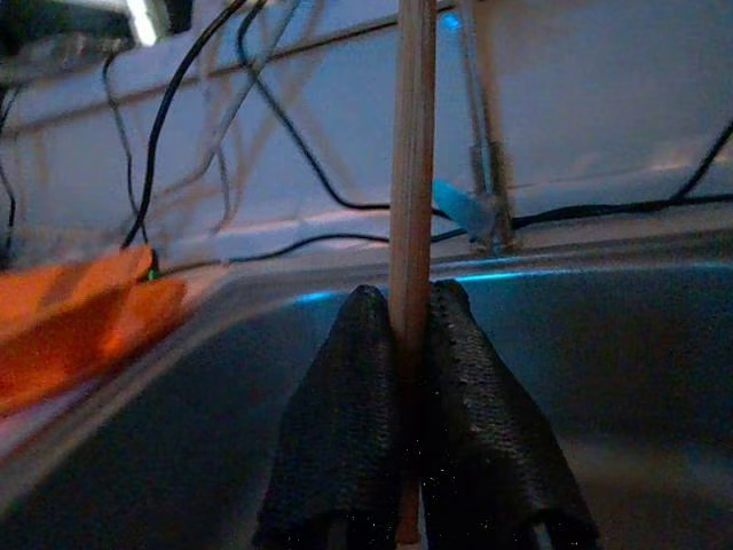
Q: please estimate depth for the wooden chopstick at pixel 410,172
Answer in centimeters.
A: 8.4 cm.
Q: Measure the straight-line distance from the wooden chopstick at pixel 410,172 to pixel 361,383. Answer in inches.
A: 1.6 in.
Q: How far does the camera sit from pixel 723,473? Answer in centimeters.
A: 32.0 cm.
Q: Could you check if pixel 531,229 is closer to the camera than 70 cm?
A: Yep.
